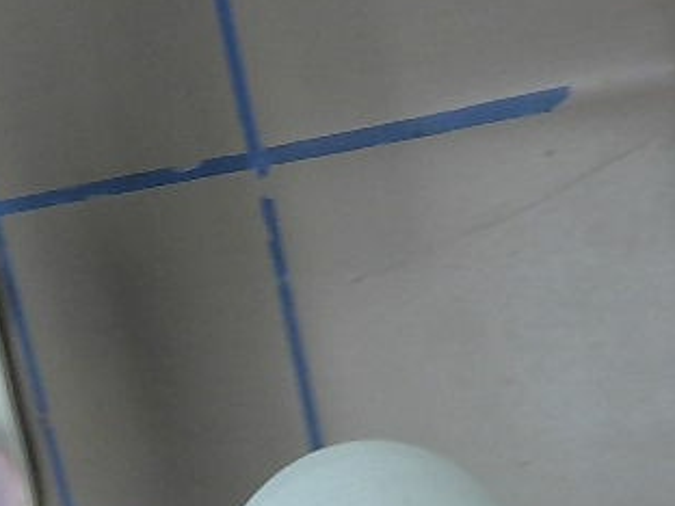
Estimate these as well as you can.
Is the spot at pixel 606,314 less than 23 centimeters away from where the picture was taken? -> no
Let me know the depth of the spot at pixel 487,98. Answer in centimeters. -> 49.4
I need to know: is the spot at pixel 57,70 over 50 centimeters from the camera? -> yes
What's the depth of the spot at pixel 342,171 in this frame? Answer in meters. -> 0.547
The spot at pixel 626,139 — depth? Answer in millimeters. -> 461
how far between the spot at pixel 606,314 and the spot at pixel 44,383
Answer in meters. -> 0.421
